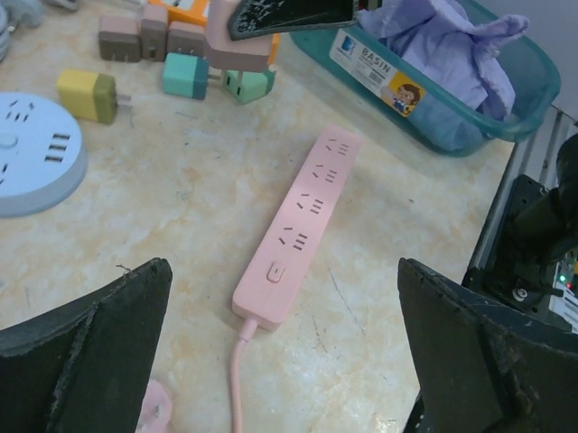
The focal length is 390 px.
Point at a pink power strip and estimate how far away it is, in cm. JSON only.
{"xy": [272, 279], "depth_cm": 30.6}
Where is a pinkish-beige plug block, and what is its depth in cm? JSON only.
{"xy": [117, 27], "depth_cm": 41.0}
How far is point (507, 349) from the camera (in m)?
0.077
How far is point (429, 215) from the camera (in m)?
0.431
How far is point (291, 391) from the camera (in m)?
0.296
